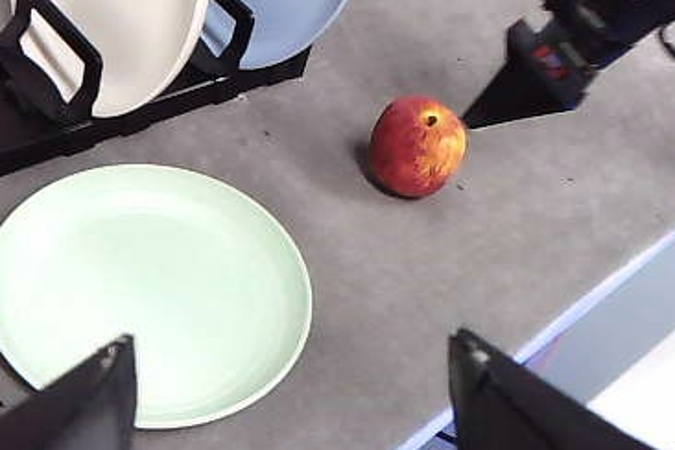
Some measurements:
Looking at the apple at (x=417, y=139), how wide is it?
2.7in
